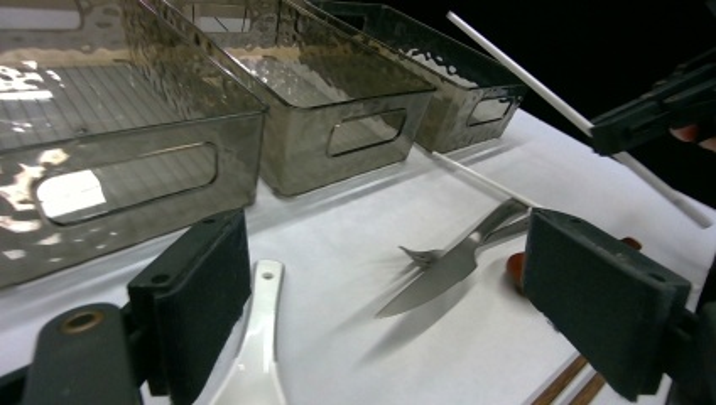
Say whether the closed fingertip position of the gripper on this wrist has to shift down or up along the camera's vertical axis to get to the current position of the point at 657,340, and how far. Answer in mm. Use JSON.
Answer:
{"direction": "down", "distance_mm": 17}

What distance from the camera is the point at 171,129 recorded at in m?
0.182

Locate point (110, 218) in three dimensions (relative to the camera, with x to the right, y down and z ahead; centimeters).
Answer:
(-12.9, 0.8, 18.9)

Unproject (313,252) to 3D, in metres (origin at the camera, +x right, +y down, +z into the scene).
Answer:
(-0.029, 0.033, 0.243)

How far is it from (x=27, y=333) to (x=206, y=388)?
0.084 metres

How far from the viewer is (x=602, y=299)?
0.236 feet

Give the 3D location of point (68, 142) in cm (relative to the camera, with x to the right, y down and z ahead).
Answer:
(-12.2, -2.5, 15.3)

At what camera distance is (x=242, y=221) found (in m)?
0.094

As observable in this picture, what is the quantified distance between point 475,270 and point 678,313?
210 mm

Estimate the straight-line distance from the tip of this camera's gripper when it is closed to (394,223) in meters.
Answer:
0.174

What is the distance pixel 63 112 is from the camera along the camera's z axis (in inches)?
11.37

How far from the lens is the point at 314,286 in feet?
0.732

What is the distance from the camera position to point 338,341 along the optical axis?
7.82 inches

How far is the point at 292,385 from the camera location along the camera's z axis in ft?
0.573

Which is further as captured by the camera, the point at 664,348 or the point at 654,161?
the point at 654,161

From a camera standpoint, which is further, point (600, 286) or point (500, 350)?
point (500, 350)

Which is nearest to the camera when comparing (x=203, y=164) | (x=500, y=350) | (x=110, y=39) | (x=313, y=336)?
(x=313, y=336)

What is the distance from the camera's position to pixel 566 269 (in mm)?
81

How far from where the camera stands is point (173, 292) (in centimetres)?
6.2

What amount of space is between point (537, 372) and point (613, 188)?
0.320m

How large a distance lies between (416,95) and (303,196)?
125 millimetres

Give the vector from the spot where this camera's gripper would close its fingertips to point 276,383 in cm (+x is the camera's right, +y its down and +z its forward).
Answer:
(-4.7, 7.6, 5.4)

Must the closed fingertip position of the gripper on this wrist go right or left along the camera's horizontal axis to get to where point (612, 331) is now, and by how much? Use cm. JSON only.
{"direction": "right", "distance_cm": 4.0}

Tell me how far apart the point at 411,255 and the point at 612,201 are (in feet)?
0.944

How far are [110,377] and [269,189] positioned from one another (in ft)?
0.779

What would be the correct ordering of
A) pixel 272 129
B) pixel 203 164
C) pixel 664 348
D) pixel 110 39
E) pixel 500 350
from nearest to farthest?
pixel 664 348 → pixel 500 350 → pixel 272 129 → pixel 203 164 → pixel 110 39

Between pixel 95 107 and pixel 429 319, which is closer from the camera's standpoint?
pixel 429 319
